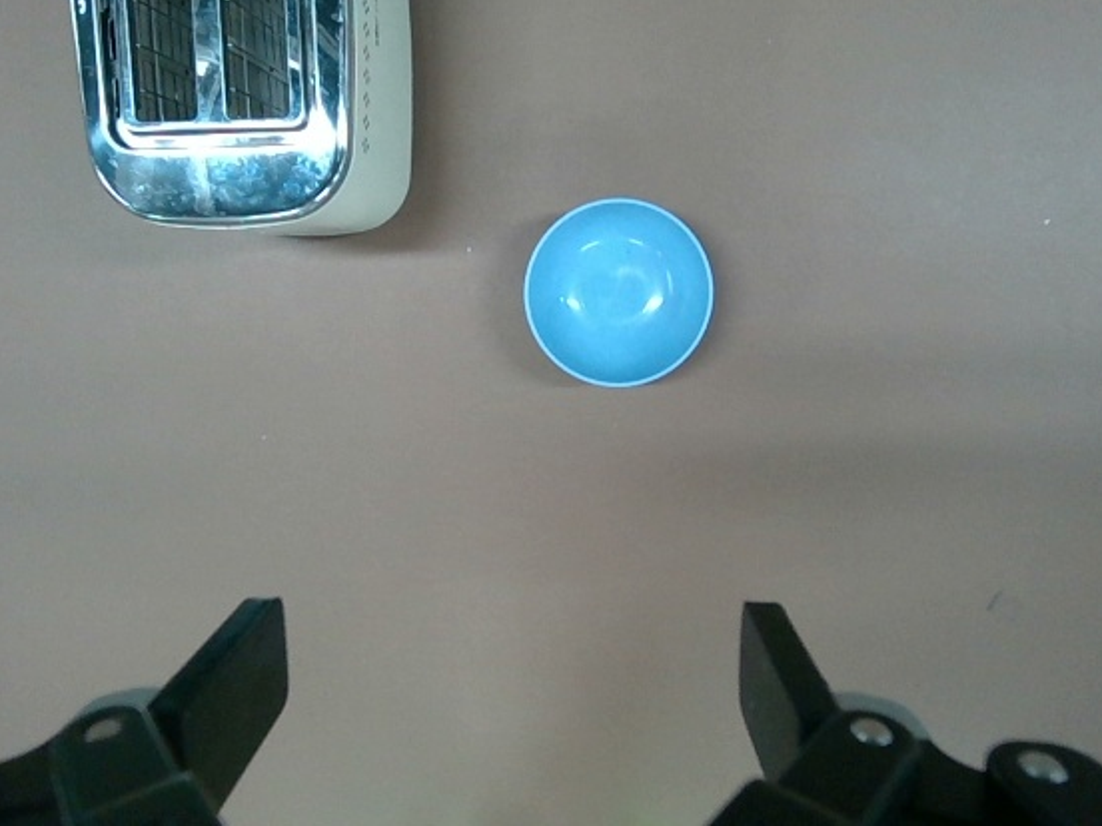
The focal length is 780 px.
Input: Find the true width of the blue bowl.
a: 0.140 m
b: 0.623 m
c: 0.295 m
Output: a
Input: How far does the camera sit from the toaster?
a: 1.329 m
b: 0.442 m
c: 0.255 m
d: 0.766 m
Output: b
